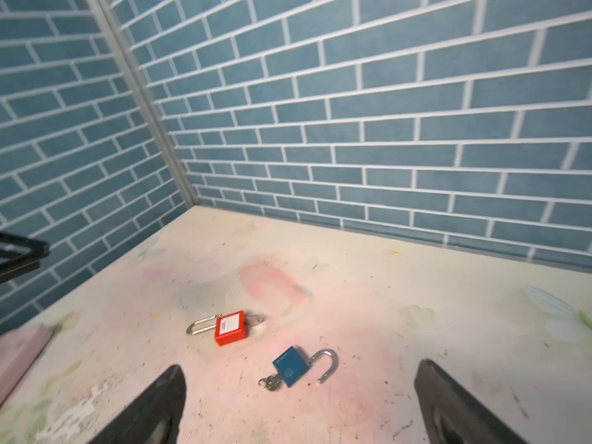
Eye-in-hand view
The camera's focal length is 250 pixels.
90 cm — is the spot at pixel <45, 382> closer than that to the camera? True or false?
True
Out of the spot at pixel <364, 265> and the spot at pixel <473, 16>, which one is the farther away? Answer in a sentence.
Of the pair the spot at pixel <364, 265> and the spot at pixel <473, 16>, the one farther out is the spot at pixel <364, 265>.
is the spot at pixel <393, 349> behind the spot at pixel <83, 281> depth-wise
True or false?
False
